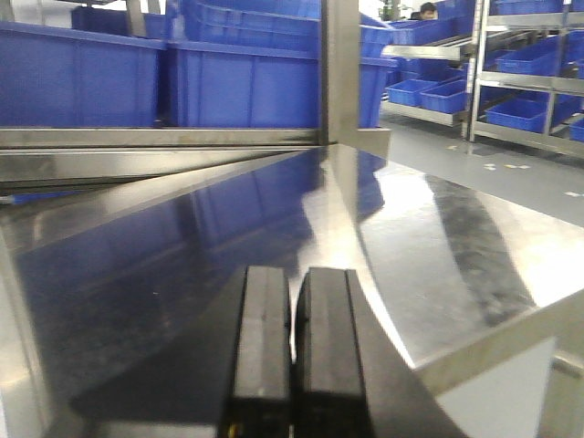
From the lens, the steel tabletop at 439,237 is about 468 mm away.
The camera sees the spot at 306,313 at a depth of 95 mm.
Measured from the camera, the spot at 310,142 is 872 mm away.
Going straight from the spot at 345,136 to the steel tabletop at 439,237 covers 426 mm.
Of the spot at 345,136 and the spot at 51,284, the lower depth value goes to the spot at 51,284.
In camera coordinates, the spot at 265,265 has a depth of 420 mm.
The distance of the spot at 397,301 from the spot at 306,313 is about 279 mm.
